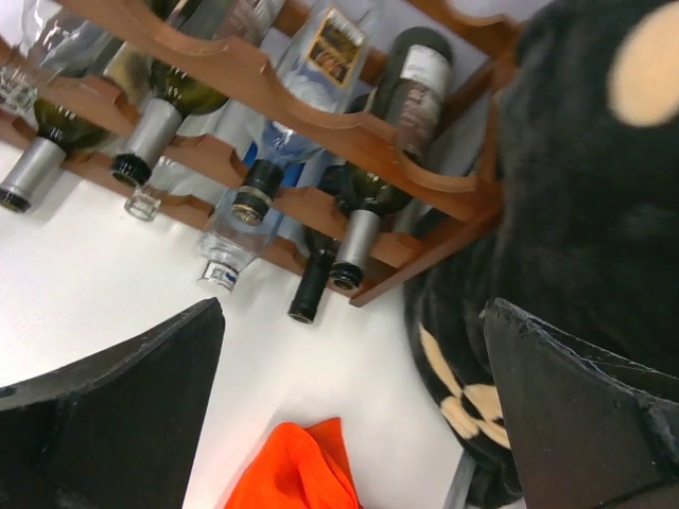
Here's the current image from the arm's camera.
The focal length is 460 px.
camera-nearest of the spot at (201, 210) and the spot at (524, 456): The spot at (524, 456)
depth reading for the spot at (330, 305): 0.541 m
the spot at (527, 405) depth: 0.110 m
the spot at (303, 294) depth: 0.490 m
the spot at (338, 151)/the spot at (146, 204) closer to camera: The spot at (338, 151)
